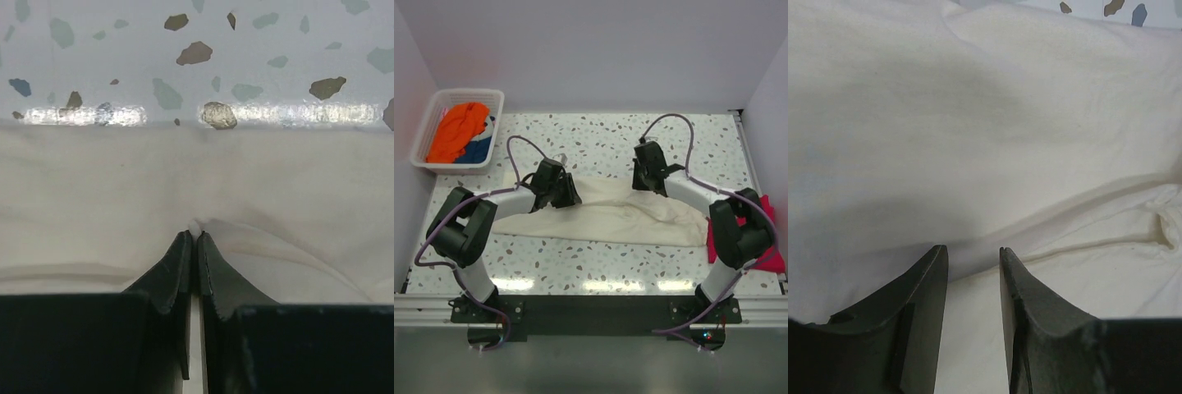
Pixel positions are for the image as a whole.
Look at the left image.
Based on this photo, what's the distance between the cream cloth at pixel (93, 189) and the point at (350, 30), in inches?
6.6 in
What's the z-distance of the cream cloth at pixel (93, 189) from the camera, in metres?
0.193 m
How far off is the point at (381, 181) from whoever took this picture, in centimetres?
17.9 cm
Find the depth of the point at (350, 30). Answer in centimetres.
17.3 cm
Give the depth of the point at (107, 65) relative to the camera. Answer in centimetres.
19.3 cm
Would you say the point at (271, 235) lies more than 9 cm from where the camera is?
yes
